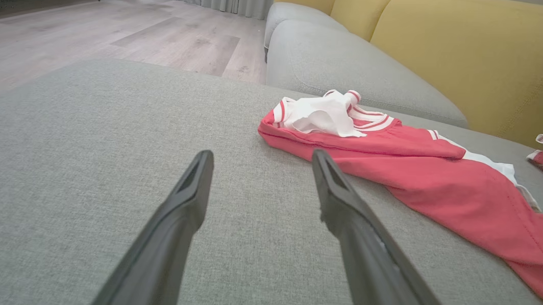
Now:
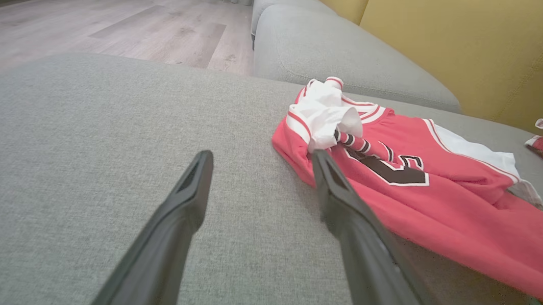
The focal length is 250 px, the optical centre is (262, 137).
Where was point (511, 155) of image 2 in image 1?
[511, 166]
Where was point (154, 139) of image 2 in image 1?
[188, 135]
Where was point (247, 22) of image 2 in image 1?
[260, 35]
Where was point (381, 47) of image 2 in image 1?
[391, 63]
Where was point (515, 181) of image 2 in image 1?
[512, 186]
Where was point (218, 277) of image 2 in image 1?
[247, 248]
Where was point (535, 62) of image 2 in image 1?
[540, 82]
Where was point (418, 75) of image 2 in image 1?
[426, 91]
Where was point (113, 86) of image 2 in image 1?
[148, 89]
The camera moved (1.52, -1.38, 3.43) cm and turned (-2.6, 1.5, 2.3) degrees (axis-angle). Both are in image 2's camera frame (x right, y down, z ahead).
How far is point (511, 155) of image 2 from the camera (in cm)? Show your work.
In image 1: (511, 166)
Lens distortion: too large to triangulate
Depth by eye ≈ 33.3 cm
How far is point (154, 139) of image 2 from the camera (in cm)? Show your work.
In image 1: (188, 135)
Lens distortion: small
With the camera's turn undone = (188, 135) rotated by (2.6, -1.5, -2.3) degrees = (180, 127)
Parallax in x = 180 - 154 = 26 px
Pixels from centre = 180 - 262 = -82 px
Depth = (focal length · move right - pixels from centre · move ahead) / parallax = (250 · 1.52 - (-82) · 3.43) / 26 = (380 - (-281.26)) / 26 = 661.26 / 26 = 25.4 cm
